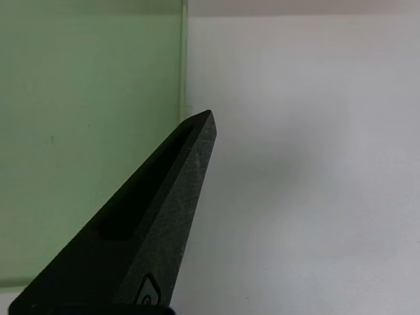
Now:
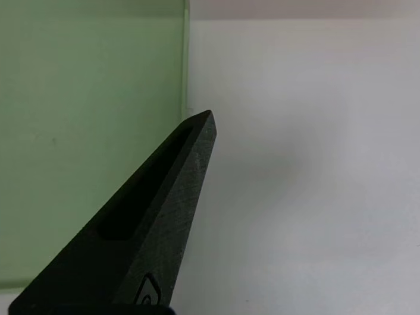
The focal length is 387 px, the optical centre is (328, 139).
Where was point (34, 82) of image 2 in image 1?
[31, 80]
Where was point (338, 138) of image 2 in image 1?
[337, 136]
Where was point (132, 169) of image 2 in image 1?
[131, 168]
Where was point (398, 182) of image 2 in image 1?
[399, 179]
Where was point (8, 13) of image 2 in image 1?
[5, 12]
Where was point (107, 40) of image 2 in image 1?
[104, 38]
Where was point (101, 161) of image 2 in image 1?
[99, 160]
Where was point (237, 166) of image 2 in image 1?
[236, 164]
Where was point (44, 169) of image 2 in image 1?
[43, 168]
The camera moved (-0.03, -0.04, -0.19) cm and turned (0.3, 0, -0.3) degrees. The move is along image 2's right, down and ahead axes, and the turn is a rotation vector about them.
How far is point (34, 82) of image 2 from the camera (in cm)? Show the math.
Same point in image 1: (31, 80)
Lens distortion: small
Without the rotation = (31, 80) rotated by (-0.3, 0, 0.3) degrees = (32, 81)
Disparity in x = 32 - 34 = -2 px, too small to triangulate
Estimated depth: about 32.9 cm
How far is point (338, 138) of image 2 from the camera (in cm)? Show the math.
Same point in image 1: (337, 136)
Lens distortion: small
Without the rotation = (337, 136) rotated by (-0.3, 0, 0.3) degrees = (337, 138)
Disparity in x = 337 - 338 = -1 px, too small to triangulate
Estimated depth: about 33.9 cm
